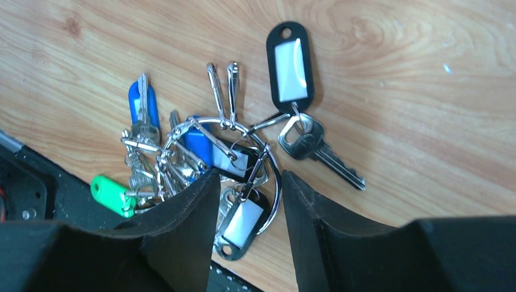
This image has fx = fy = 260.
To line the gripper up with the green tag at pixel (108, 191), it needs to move 10.8 centimeters left.
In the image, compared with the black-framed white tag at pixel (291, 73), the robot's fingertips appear lower.
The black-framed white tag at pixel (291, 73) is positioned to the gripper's right.
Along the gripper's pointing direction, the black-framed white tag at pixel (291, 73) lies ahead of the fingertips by 3.0 centimeters.
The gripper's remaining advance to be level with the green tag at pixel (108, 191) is 1.8 centimeters.
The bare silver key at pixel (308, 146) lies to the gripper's right.
